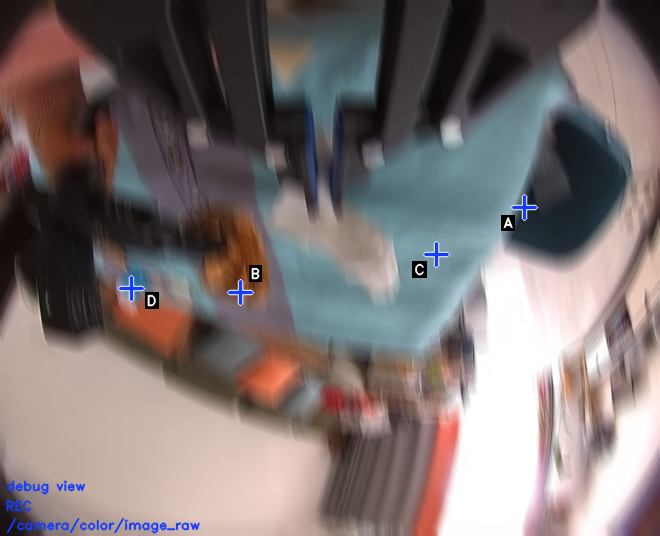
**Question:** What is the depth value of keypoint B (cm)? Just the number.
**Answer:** 19.9

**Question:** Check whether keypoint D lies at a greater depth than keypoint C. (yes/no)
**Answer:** Yes

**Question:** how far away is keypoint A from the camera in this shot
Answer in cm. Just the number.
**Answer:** 25.5

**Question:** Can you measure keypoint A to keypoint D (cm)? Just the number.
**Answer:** 72.9

